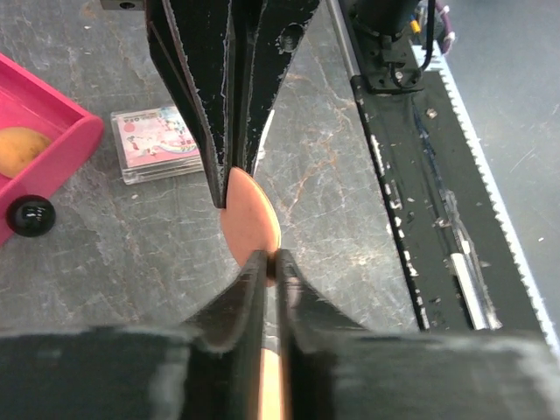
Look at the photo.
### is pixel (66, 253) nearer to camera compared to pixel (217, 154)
No.

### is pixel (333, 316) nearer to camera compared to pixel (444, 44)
Yes.

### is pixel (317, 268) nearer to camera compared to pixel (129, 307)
No.

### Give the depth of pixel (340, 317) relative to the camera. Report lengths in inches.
It's roughly 3.3 inches from the lens.

